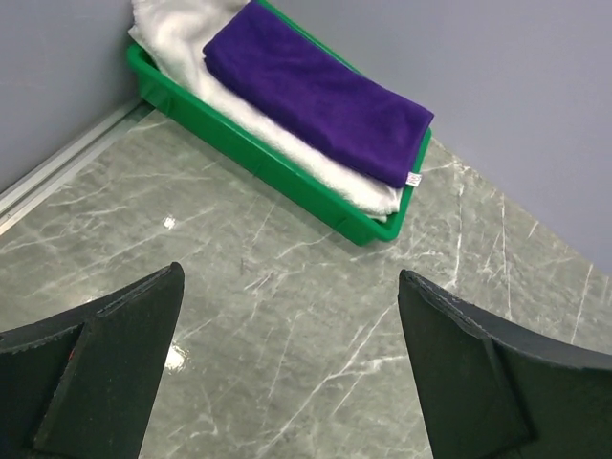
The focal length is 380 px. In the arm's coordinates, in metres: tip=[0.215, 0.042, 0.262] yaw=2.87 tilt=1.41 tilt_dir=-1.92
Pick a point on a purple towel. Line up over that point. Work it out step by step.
Purple towel: pixel (361, 124)
Spot straight below the gripper: (180, 368)
Gap right in the picture ≈ 0.169 m
Gap up in the picture ≈ 0.312 m
Picture right, in the arm's axes = (cos(yaw), sin(yaw)) = (cos(2.87), sin(2.87)) = (-0.963, 0.268)
Picture up, in the arm's axes = (-sin(yaw), cos(yaw)) = (-0.268, -0.963)
Move = gap right × picture right + gap up × picture up = 0.169 × (-0.963, 0.268) + 0.312 × (-0.268, -0.963) = (-0.246, -0.255) m
Target = tip + move = (0.215, 0.042) + (-0.246, -0.255) = (-0.031, -0.213) m
Length of the move = √((-0.246)² + (-0.255)²) = 0.354 m
Lined up before moving (within 0.02 m)? 0.354 ≥ 0.02, so no
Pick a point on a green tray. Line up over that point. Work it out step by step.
Green tray: pixel (160, 91)
Spot straight below the gripper: (180, 368)
Gap right in the picture ≈ -0.080 m
Gap up in the picture ≈ 0.287 m
Picture right, in the arm's axes = (cos(yaw), sin(yaw)) = (cos(2.87), sin(2.87)) = (-0.963, 0.268)
Picture up, in the arm's axes = (-sin(yaw), cos(yaw)) = (-0.268, -0.963)
Move = gap right × picture right + gap up × picture up = -0.080 × (-0.963, 0.268) + 0.287 × (-0.268, -0.963) = (0.000, -0.298) m
Target = tip + move = (0.215, 0.042) + (0.000, -0.298) = (0.215, -0.256) m
Length of the move = √(0.000² + (-0.298)²) = 0.298 m
Lined up before moving (within 0.02 m)? 0.298 ≥ 0.02, so no
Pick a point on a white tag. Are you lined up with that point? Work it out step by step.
White tag: pixel (413, 181)
Spot straight below the gripper: (180, 368)
Gap right in the picture ≈ 0.242 m
Gap up in the picture ≈ 0.242 m
Picture right, in the arm's axes = (cos(yaw), sin(yaw)) = (cos(2.87), sin(2.87)) = (-0.963, 0.268)
Picture up, in the arm's axes = (-sin(yaw), cos(yaw)) = (-0.268, -0.963)
Move = gap right × picture right + gap up × picture up = 0.242 × (-0.963, 0.268) + 0.242 × (-0.268, -0.963) = (-0.298, -0.168) m
Target = tip + move = (0.215, 0.042) + (-0.298, -0.168) = (-0.083, -0.126) m
Length of the move = √((-0.298)² + (-0.168)²) = 0.342 m
Lined up (within 0.02 m)? 0.342 ≥ 0.02, so no
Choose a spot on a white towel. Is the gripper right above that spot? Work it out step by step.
White towel: pixel (173, 29)
Spot straight below the gripper: (180, 368)
Gap right in the picture ≈ -0.083 m
Gap up in the picture ≈ 0.341 m
Picture right, in the arm's axes = (cos(yaw), sin(yaw)) = (cos(2.87), sin(2.87)) = (-0.963, 0.268)
Picture up, in the arm's axes = (-sin(yaw), cos(yaw)) = (-0.268, -0.963)
Move = gap right × picture right + gap up × picture up = -0.083 × (-0.963, 0.268) + 0.341 × (-0.268, -0.963) = (-0.011, -0.351) m
Target = tip + move = (0.215, 0.042) + (-0.011, -0.351) = (0.204, -0.309) m
Length of the move = √((-0.011)² + (-0.351)²) = 0.351 m
Lined up (within 0.02 m)? 0.351 ≥ 0.02, so no
